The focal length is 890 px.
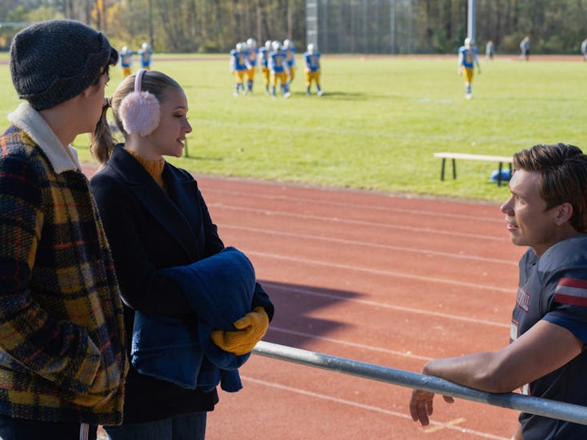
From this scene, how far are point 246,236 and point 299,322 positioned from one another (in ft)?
11.9

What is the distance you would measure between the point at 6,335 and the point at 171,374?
2.03ft

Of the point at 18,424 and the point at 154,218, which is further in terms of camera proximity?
the point at 154,218

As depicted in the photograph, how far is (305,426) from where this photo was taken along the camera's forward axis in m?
5.29

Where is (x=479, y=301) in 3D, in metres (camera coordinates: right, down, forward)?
(1.68, 0.74, 8.02)

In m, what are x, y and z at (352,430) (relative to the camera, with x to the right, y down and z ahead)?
(0.35, 1.24, 5.25)

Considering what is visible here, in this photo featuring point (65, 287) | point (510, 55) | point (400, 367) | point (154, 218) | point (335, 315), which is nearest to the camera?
point (65, 287)

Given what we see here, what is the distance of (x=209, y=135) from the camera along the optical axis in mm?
21920

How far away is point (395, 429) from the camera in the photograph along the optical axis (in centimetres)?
527

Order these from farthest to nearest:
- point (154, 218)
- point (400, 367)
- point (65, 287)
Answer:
1. point (400, 367)
2. point (154, 218)
3. point (65, 287)

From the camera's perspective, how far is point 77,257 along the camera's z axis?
2.08m

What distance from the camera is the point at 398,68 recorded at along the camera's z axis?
49.8m

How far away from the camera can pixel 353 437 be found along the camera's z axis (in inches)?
203

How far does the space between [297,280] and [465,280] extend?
1.66 m

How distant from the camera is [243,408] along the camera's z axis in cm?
554

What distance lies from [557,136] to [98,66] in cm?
1866

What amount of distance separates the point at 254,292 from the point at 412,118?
21328 millimetres

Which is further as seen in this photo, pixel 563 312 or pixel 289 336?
pixel 289 336

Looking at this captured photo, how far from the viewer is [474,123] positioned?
22207mm

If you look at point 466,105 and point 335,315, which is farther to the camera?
point 466,105

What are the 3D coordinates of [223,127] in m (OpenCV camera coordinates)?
(-1.83, -2.44, 23.28)

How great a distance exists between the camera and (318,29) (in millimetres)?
77314

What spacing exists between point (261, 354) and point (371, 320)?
476 centimetres
